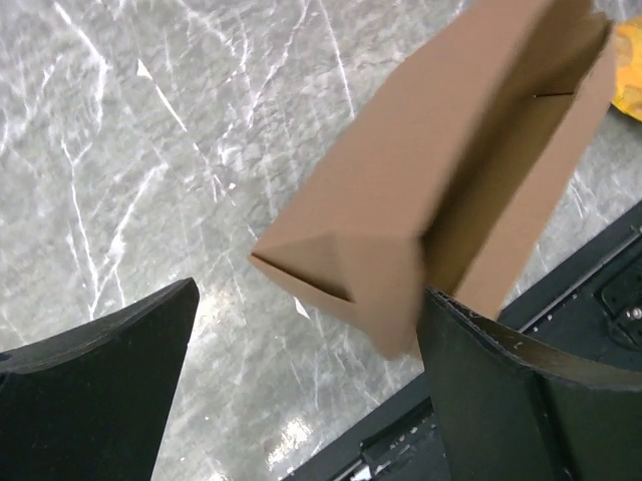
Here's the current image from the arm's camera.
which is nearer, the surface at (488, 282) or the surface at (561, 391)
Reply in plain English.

The surface at (561, 391), it seems.

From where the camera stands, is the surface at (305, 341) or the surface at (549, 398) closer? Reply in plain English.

The surface at (549, 398) sits closer.

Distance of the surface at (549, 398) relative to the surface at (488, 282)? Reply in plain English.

Looks like 0.180 meters.

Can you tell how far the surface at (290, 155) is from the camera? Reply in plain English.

It's 0.410 meters away.

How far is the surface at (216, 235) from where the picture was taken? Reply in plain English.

The surface at (216, 235) sits about 0.383 meters away.

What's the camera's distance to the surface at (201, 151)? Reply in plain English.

The camera is 0.401 meters from the surface at (201, 151).

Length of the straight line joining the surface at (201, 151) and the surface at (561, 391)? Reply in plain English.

Best guess: 0.394 meters.

